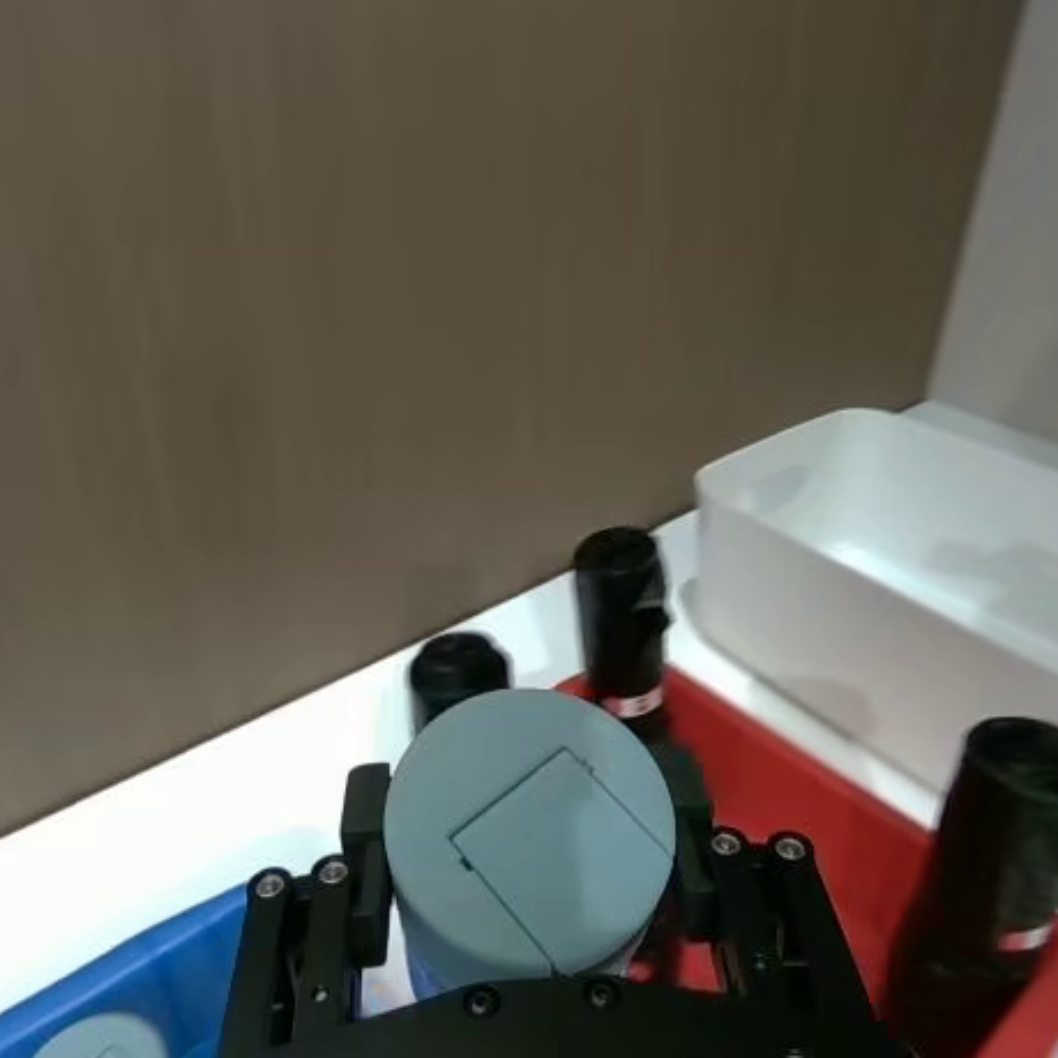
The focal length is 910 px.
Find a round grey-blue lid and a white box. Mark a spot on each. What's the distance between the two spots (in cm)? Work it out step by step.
Round grey-blue lid: at (531, 821), depth ≈ 15.7 cm
White box: at (920, 579), depth ≈ 66.3 cm
Gap in the image plane ≈ 31.2 cm
Depth gap = 66.3 - 15.7 = 50.6 cm
Distance = √(gap in the image plane² + depth gap²) = √(31.2² + 50.6²) = 59.4 cm
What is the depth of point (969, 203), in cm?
85.9
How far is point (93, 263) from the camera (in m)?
0.401
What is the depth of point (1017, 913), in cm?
31.5
